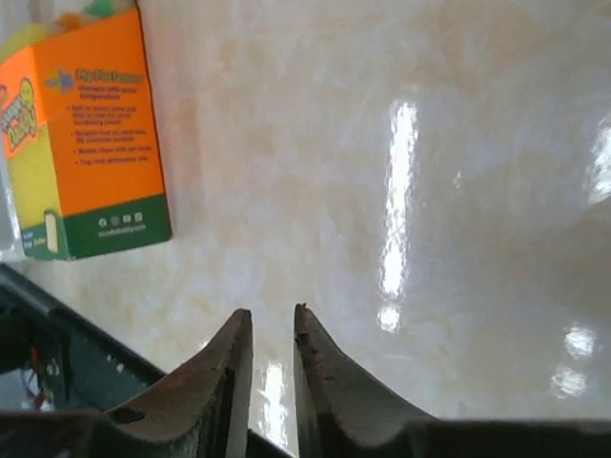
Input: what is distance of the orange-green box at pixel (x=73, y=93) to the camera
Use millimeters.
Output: Measured from the camera, the orange-green box at pixel (x=73, y=93) is 263 millimeters away.
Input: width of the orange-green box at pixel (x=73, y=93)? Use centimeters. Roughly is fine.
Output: The orange-green box at pixel (x=73, y=93) is roughly 9 centimeters across.
